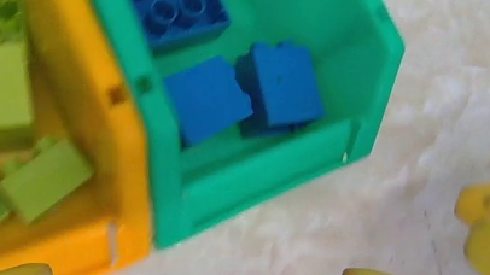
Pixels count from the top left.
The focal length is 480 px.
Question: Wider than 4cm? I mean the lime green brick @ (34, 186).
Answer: No.

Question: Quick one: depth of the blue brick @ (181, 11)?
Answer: 23.1cm.

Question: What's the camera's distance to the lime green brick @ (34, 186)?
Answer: 18.2cm.

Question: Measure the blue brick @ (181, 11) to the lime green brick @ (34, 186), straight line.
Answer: 10.7cm.

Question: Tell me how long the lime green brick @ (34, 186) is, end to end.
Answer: 3.2cm.

